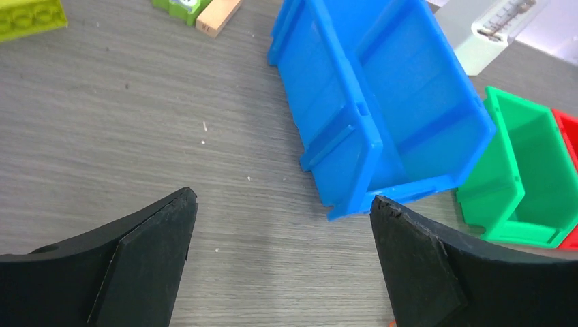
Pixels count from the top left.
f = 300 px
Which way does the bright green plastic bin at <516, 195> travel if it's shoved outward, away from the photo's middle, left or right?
right
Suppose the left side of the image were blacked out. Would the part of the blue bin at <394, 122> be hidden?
no
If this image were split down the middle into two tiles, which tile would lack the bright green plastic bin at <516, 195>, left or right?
left
